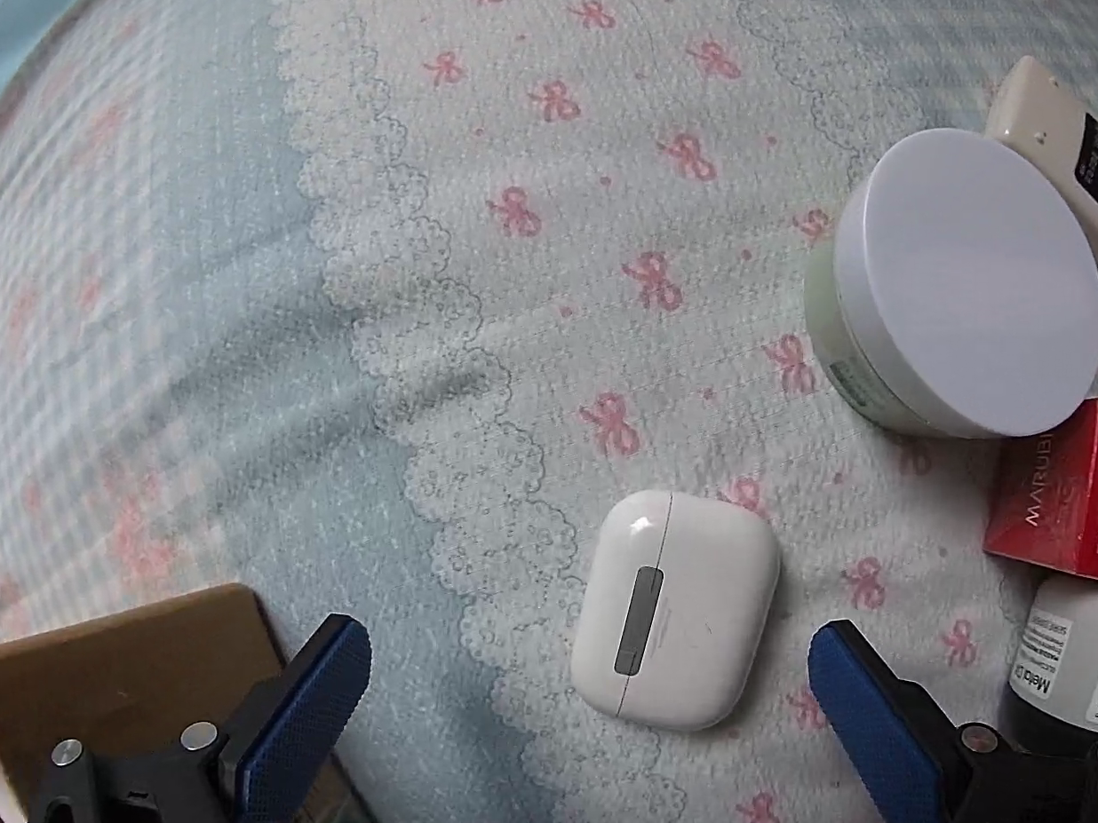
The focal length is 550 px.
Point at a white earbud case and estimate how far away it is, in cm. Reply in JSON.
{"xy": [675, 621], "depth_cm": 12.8}
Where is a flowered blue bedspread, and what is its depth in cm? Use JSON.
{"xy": [325, 282], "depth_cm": 14.3}
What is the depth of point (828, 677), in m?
0.106
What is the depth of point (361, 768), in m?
0.142
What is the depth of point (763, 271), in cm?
13.9
